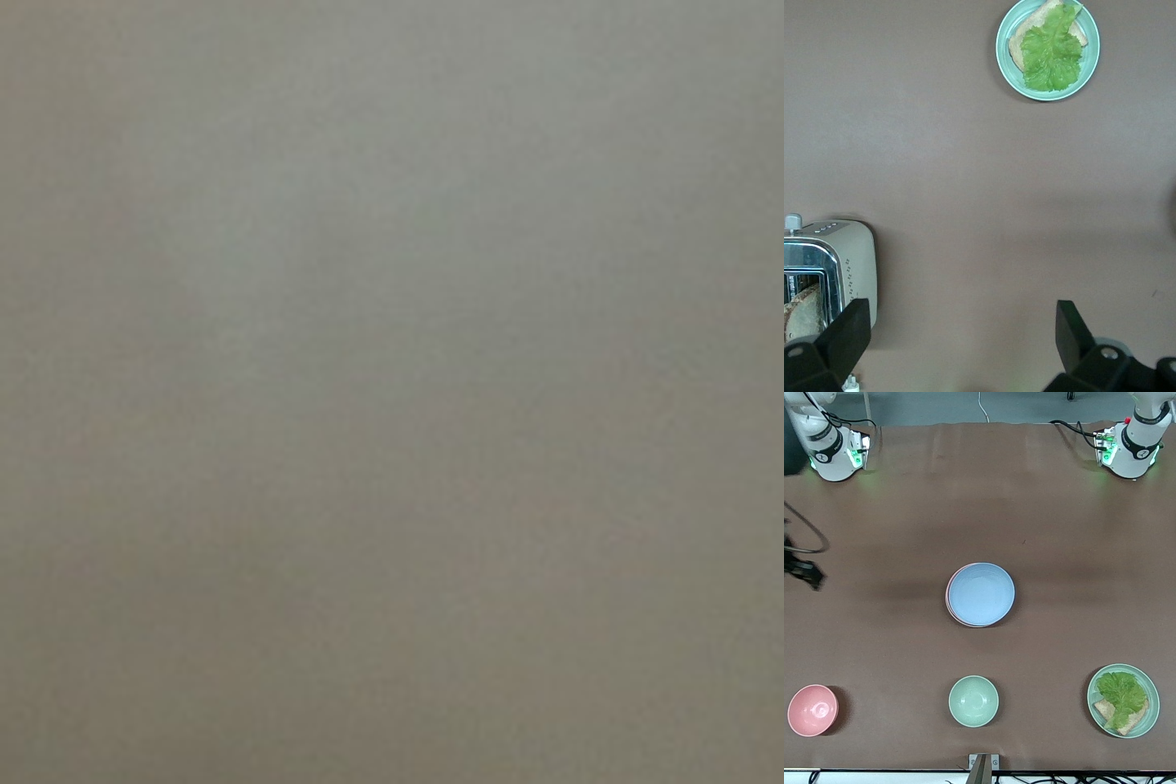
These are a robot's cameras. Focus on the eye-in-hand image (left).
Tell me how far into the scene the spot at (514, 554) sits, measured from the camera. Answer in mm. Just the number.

520

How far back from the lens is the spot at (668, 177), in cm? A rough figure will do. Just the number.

52

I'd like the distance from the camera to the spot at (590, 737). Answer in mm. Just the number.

525

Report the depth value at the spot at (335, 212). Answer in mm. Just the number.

510

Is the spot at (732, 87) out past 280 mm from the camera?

yes

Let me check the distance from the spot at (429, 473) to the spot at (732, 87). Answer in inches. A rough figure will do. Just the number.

6

